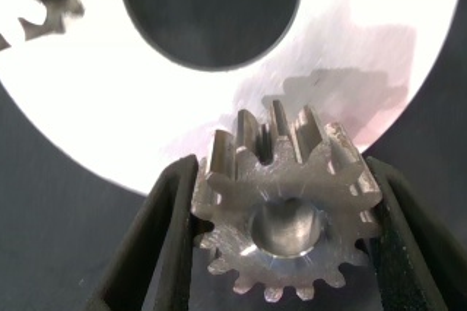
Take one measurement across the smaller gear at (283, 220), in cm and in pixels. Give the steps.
Physical size ~ 4.5 cm
Edges: (264, 294), (312, 113)
Size in pixels = sqrt((312 - 264)**2 + (294 - 113)**2) = 187 px
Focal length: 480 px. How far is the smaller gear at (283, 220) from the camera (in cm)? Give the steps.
Distance from the camera = focal length * physical size / size in pixels = 480 * 4.5 / 187 = 11.6 cm
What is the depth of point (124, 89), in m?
0.144
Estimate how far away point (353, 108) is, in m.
0.147
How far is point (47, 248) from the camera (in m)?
0.173
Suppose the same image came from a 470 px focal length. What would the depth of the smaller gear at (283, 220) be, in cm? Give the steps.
Distance from the camera = focal length * physical size / size in pixels = 470 * 4.5 / 187 = 11.3 cm
